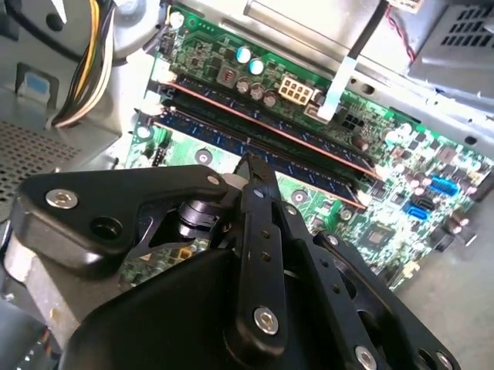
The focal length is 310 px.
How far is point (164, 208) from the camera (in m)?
0.10
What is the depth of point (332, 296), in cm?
7.8
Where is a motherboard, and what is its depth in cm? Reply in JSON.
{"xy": [369, 167], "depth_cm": 18.7}
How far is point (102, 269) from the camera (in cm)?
6.5
